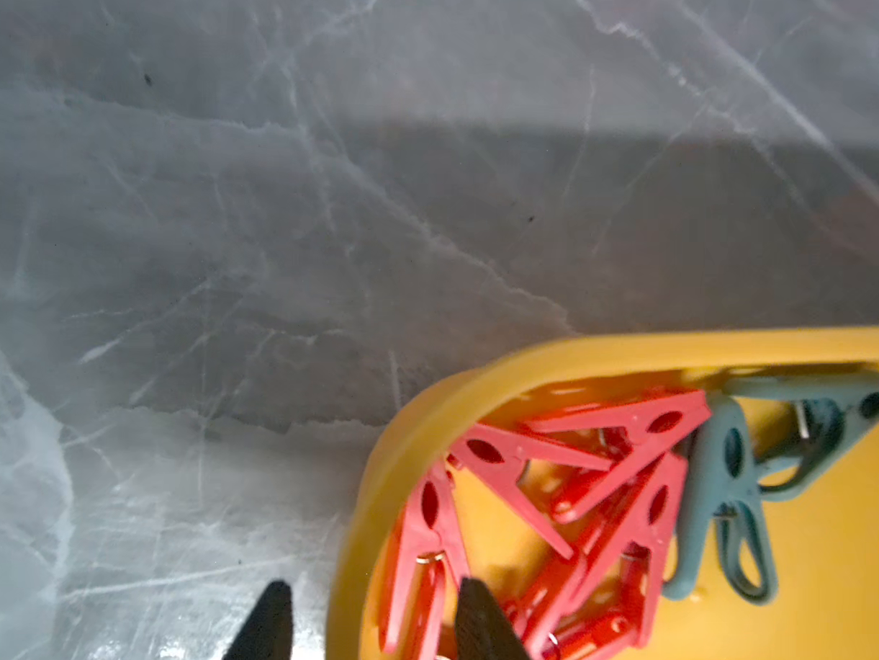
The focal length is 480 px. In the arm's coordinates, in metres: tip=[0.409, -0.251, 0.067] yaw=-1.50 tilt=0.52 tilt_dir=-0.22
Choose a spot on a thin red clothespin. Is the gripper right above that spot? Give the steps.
Thin red clothespin: pixel (427, 534)
Spot straight below the gripper: (358, 516)
Error right in the picture: about 0.017 m
Error up in the picture: about -0.001 m
Picture right, in the arm's axes = (cos(yaw), sin(yaw)) = (cos(-1.50), sin(-1.50)) = (0.071, -0.997)
Picture up, in the arm's axes = (-sin(yaw), cos(yaw)) = (0.997, 0.071)
Move = error right * picture right + error up * picture up = 0.017 * (0.071, -0.997) + (-0.001) * (0.997, 0.071) = (0.000, -0.017) m
New position = tip + move = (0.409, -0.251) + (0.000, -0.017) = (0.409, -0.268) m
Distance to move = sqrt(0.000^2 + (-0.017)^2) = 0.017 m
Lined up (within 0.02 m)? 0.017 < 0.02, so yes
